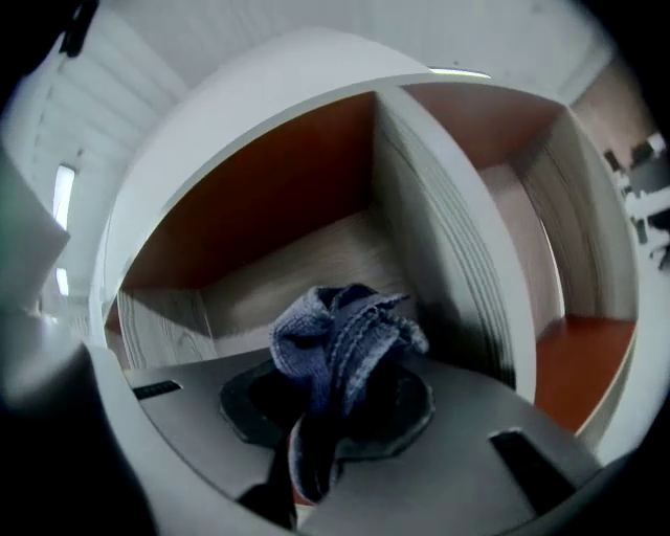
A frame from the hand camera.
**Say the depth of pixel 232,338. Round it. Write numbers in words.**
Twenty-one centimetres.

**How much deeper does pixel 211,351 sit in the image than pixel 324,374? Round it. Write numbers in words.**
Fourteen centimetres.

**Tell me the distance between the camera and pixel 311,329. Round it. Write numbers in words.**
Seven centimetres.

**Measure how far pixel 324,374 and pixel 232,338 are from each other. Round it. Write numbers in words.**
Twenty-two centimetres.

